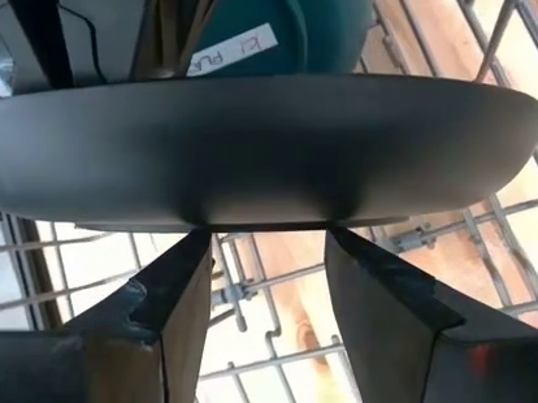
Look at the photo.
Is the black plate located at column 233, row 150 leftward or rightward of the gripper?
left

